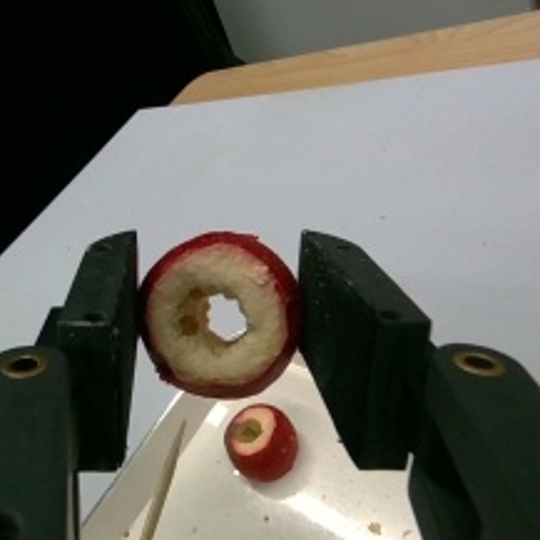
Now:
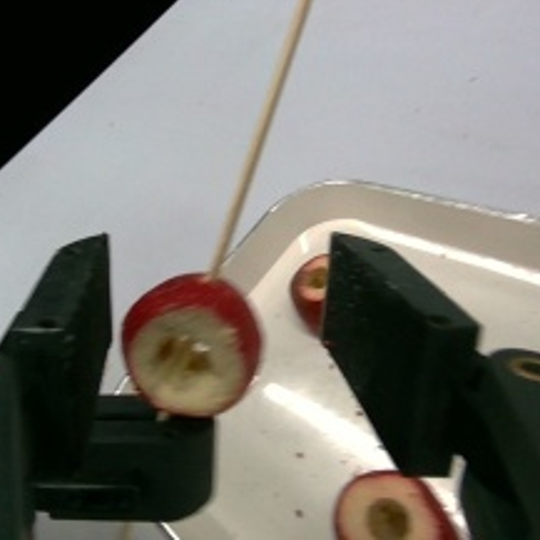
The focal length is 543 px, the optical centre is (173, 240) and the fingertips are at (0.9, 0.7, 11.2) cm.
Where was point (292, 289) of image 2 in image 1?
[225, 441]
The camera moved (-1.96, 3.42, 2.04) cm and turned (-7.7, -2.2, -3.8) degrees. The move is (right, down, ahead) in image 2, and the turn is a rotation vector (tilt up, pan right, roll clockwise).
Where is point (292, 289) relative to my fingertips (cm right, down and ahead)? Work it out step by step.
Same point in image 1: (225, 441)
Lens distortion: small
Without the rotation = (225, 441) rotated by (7.7, 2.2, 3.8) degrees = (233, 366)
Disparity in y = 366 - 289 = 77 px
Pixels from centre = 366 - 240 = 126 px
Depth = (focal length * move down - pixels from centre * move ahead) / disparity = (543 * 3.42 - 126 * 2.04) / 77 = (1857.06 - 257.04) / 77 = 1600.02 / 77 = 20.8 cm
Right of the camera = (x - centre x) * depth / focal length = (292 - 173) * 20.8 / 543 = 4.6 cm
Down from the camera = (y - centre y) * depth / focal length = (289 - 240) * 20.8 / 543 = 1.9 cm
Offset = (right, down, depth) - fingertips = (4.6, 1.9, 20.8) - (0.9, 0.7, 11.2) = (3.7, 1.2, 9.6) cm
Is that point where the fingertips would close? no
